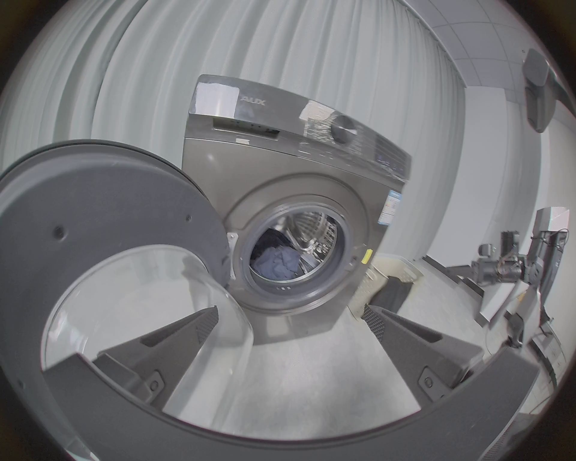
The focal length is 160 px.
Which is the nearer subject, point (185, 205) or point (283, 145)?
point (185, 205)

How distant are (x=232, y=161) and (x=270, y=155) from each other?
0.229 feet

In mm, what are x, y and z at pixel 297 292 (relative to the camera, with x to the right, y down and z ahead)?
(31, 205, 490)

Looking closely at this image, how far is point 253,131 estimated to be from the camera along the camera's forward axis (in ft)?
0.80

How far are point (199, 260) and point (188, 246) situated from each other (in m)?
0.04

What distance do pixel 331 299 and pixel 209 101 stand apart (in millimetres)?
655

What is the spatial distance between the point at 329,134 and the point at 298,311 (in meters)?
0.53

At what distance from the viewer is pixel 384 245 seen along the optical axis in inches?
54.38

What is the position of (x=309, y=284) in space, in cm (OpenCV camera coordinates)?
(7.4, 18.6, 51.6)

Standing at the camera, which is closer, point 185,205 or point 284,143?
point 185,205

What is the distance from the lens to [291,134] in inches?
10.20

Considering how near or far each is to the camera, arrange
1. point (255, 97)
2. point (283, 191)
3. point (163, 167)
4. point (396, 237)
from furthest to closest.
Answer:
1. point (396, 237)
2. point (283, 191)
3. point (255, 97)
4. point (163, 167)

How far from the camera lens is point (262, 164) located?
0.28 metres

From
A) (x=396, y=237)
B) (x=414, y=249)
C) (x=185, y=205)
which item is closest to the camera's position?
(x=185, y=205)

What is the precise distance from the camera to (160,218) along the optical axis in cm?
11.8

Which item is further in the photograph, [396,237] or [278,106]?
[396,237]

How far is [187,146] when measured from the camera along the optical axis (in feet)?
0.73

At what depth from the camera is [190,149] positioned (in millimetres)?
226

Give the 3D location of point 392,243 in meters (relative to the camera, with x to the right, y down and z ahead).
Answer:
(1.032, 0.129, 1.352)

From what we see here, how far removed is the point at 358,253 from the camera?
47.8cm

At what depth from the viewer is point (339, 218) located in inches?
15.17

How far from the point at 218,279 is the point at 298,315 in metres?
0.38

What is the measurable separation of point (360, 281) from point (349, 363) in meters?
0.41
